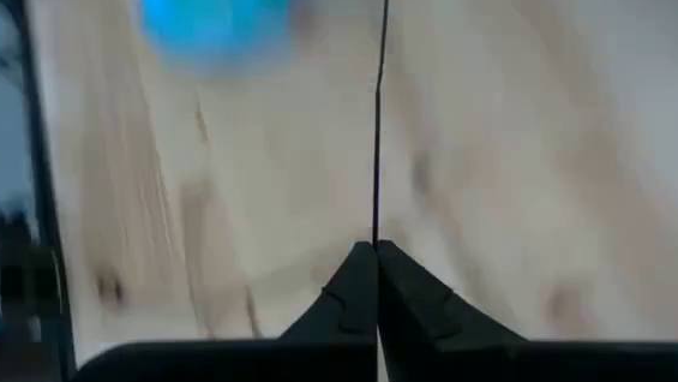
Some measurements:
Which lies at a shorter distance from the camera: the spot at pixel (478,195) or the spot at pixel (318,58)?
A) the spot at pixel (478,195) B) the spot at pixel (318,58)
A)
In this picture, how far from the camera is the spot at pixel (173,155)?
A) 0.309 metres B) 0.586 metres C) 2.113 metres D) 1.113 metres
A)
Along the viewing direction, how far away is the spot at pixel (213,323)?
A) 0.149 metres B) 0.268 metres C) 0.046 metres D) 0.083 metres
B)
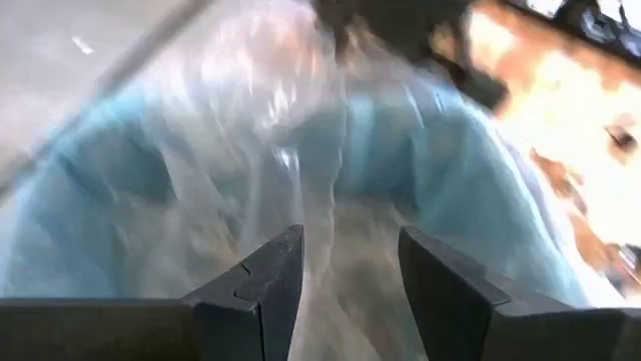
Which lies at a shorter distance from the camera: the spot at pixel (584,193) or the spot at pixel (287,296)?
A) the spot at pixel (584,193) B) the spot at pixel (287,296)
B)
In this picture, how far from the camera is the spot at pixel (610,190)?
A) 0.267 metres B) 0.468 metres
B)
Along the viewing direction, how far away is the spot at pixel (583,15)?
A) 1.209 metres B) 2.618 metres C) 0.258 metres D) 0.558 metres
D)
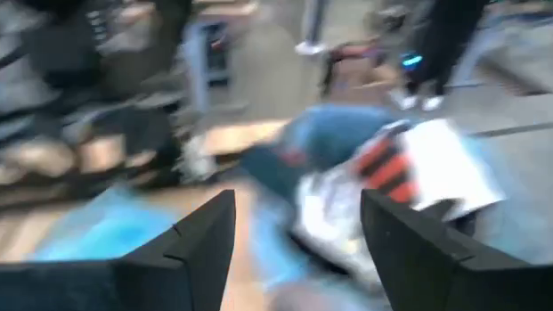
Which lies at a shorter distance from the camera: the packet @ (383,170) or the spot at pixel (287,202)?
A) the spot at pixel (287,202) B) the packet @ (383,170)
A)
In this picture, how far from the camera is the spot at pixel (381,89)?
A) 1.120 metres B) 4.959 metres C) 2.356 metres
C)
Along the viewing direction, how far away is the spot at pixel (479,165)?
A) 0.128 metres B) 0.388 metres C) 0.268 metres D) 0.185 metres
C)
